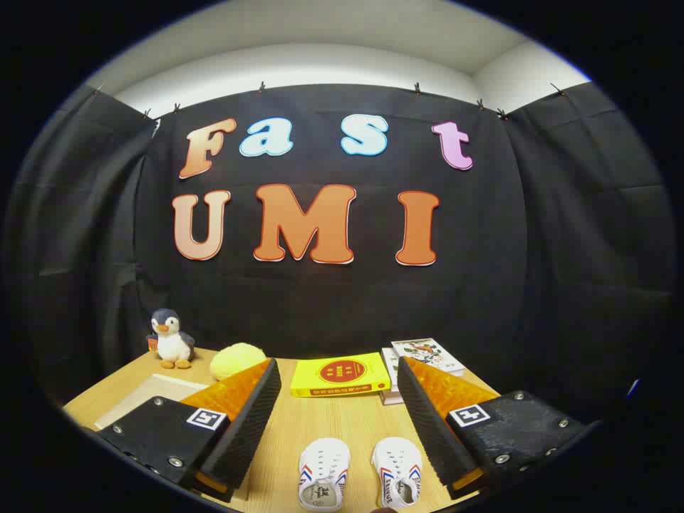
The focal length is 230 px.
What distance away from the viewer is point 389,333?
0.790 m

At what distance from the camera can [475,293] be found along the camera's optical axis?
2.538ft

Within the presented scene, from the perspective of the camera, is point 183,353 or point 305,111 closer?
point 183,353

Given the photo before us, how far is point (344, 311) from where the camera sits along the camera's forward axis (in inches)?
31.21

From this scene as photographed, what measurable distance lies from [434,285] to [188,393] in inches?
31.87

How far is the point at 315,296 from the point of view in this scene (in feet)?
2.604

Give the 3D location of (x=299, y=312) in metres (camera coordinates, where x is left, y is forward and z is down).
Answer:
(0.150, 0.794, 0.226)

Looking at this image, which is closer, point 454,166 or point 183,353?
point 183,353

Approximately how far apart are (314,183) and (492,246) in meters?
0.717

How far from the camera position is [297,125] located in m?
0.789

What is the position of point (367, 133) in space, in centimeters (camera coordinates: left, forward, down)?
(-9.9, 78.7, -54.6)

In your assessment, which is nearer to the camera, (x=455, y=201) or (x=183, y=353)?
(x=183, y=353)

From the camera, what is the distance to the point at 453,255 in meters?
0.790

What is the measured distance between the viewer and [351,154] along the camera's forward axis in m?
0.789

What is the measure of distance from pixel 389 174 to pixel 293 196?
1.157ft

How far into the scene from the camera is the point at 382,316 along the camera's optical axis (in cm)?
79.2

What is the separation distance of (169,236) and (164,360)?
58.8 cm

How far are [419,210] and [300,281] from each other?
0.509 m

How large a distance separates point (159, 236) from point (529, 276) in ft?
5.166

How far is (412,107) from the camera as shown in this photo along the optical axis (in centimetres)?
78.9

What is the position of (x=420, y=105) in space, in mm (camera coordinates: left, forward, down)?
(-349, 788, -772)
